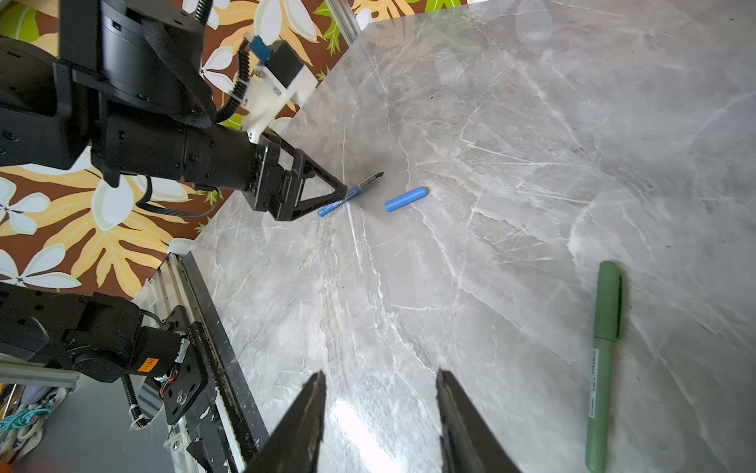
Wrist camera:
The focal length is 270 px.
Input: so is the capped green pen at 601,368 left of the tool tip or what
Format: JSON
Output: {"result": false}
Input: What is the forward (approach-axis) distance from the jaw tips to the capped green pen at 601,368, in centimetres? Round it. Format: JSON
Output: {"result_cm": 6}
